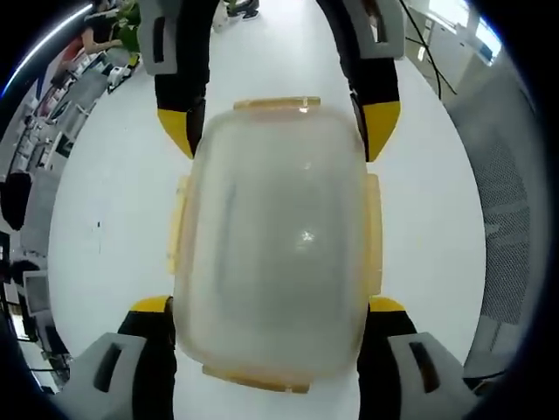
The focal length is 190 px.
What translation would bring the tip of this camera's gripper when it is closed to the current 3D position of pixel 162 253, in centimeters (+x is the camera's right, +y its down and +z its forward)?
(-12.4, -0.4, 5.3)

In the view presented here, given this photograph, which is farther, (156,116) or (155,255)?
(156,116)

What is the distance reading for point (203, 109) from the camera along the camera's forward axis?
9.2 centimetres

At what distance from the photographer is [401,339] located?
0.048 m

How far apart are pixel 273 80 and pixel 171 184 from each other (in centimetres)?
20.3

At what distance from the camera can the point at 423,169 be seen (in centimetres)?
15.3

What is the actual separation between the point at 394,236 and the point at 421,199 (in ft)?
0.179

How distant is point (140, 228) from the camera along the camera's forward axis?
19.2cm

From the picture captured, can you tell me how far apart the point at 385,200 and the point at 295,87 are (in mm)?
186

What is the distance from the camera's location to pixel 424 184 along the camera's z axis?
0.149 m

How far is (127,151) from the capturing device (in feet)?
0.803

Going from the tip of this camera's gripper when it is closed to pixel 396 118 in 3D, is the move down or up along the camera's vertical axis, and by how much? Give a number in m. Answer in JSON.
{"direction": "up", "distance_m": 0.097}

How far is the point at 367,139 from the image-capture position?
0.085 meters

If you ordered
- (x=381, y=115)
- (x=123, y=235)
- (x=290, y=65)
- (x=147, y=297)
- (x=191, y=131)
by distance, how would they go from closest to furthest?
(x=381, y=115)
(x=191, y=131)
(x=147, y=297)
(x=123, y=235)
(x=290, y=65)

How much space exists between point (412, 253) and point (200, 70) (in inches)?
8.20

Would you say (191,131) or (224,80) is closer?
(191,131)

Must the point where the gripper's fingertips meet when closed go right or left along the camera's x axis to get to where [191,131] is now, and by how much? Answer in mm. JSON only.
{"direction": "left", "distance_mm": 47}

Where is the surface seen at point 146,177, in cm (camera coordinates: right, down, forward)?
(-18.4, -4.9, 21.3)

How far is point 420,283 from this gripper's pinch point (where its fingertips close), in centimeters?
14.1

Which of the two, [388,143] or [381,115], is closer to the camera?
[381,115]

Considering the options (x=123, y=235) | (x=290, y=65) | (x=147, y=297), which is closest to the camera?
(x=147, y=297)

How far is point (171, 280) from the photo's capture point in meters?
0.167

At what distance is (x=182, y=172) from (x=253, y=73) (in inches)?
7.68

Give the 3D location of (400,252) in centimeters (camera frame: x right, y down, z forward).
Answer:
(11.4, 3.7, 13.8)

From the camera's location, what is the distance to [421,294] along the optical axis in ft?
0.401

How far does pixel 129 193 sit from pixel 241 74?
257 mm

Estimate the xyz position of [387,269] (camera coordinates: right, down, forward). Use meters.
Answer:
(0.098, 0.050, 0.136)
